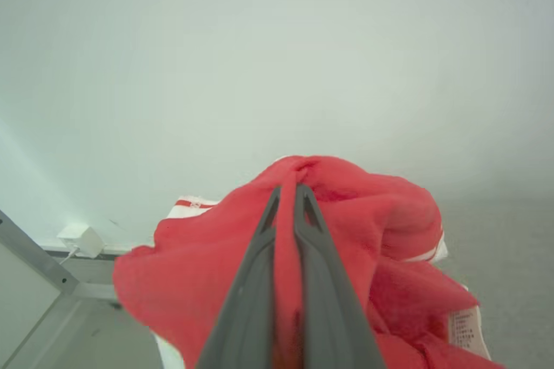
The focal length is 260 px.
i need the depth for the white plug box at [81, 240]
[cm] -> Approximately 71.3 cm.
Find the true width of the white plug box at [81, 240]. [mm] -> That'd be about 116 mm.
